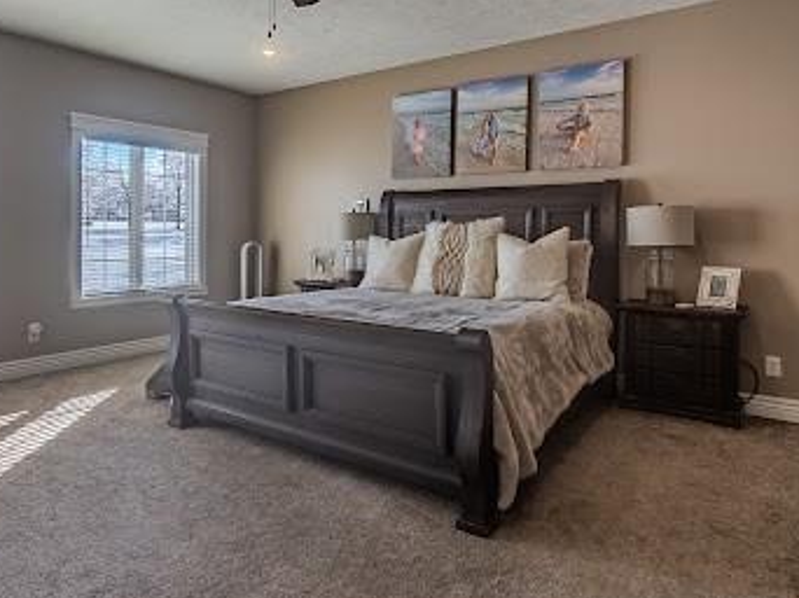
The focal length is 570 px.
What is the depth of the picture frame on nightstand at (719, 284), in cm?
360.7
